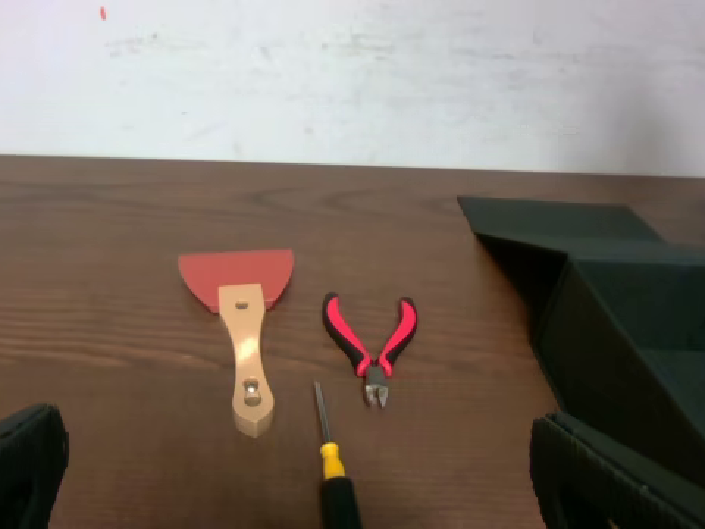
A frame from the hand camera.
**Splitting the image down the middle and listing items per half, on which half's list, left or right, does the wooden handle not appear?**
right

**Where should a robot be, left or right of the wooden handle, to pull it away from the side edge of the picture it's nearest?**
right

